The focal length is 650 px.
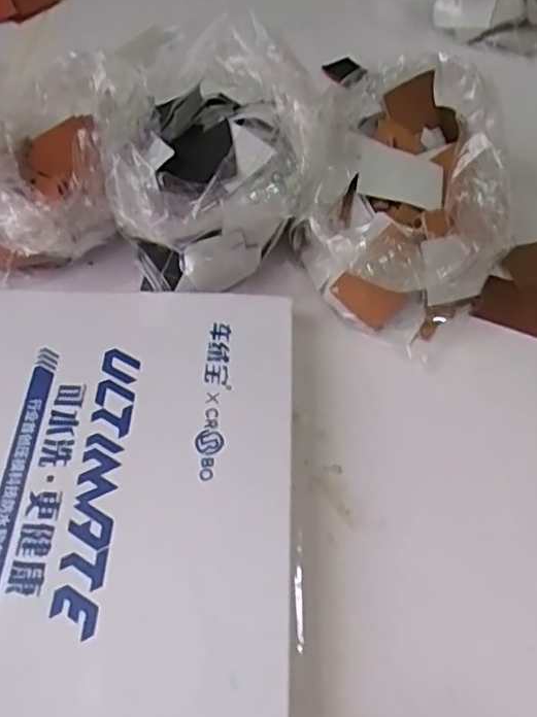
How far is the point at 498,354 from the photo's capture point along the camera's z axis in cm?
48.1

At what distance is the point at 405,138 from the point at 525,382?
22.1 cm

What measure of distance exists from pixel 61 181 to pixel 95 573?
327 mm

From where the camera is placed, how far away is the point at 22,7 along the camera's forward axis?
0.789 meters

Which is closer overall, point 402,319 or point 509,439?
point 509,439

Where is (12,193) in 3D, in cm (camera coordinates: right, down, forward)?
(-20.0, -13.0, 50.7)

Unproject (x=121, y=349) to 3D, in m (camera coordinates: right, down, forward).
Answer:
(-0.104, -0.006, 0.457)

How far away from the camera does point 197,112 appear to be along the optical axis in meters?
0.526

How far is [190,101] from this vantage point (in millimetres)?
520

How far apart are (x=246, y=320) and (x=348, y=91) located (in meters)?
0.215

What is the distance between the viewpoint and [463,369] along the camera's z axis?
473mm

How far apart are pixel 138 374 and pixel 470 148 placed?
0.991ft

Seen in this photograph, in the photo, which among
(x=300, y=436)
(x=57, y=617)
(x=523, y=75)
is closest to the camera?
(x=57, y=617)

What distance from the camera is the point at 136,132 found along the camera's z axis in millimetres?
523

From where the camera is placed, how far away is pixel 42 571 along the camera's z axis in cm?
36.4

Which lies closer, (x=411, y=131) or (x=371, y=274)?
(x=371, y=274)

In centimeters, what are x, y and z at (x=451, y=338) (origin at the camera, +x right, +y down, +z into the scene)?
(13.7, -1.5, 49.0)

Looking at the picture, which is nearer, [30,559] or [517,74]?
[30,559]

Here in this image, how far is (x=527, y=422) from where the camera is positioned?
449mm

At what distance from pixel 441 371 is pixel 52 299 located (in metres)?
0.289

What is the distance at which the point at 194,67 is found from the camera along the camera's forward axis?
55.2 centimetres

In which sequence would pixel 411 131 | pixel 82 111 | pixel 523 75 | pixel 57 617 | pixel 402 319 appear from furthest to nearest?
pixel 523 75, pixel 82 111, pixel 411 131, pixel 402 319, pixel 57 617

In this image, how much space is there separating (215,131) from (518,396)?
11.95 inches
